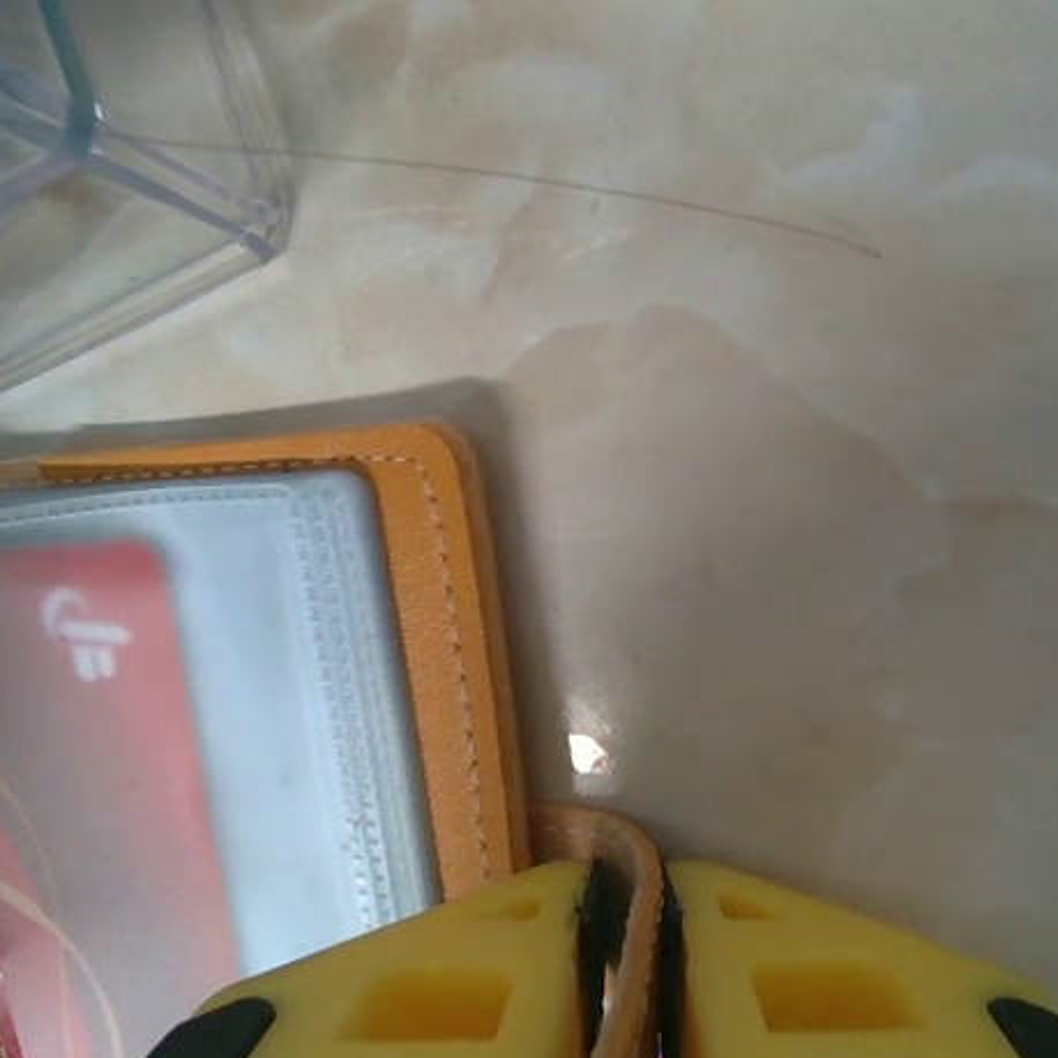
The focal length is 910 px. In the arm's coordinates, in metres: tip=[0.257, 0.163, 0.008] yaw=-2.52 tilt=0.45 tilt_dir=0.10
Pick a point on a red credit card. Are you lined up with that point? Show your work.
Red credit card: at (44, 669)
Where the gripper would land: (633, 905)
Gap right in the picture ≈ -0.068 m
Gap up in the picture ≈ 0.020 m
Picture right, in the arm's axes = (cos(yaw), sin(yaw)) = (cos(-2.52), sin(-2.52)) = (-0.813, -0.582)
Picture up, in the arm's axes = (-sin(yaw), cos(yaw)) = (0.582, -0.813)
Move = gap right * picture right + gap up * picture up = -0.068 * (-0.813, -0.582) + 0.020 * (0.582, -0.813) = (0.067, 0.023) m
Target = tip + move = (0.257, 0.163) + (0.067, 0.023) = (0.324, 0.186) m
Length of the move = sqrt(0.067^2 + 0.023^2) = 0.071 m
Lined up (within 0.02 m)? 0.071 >= 0.02, so no
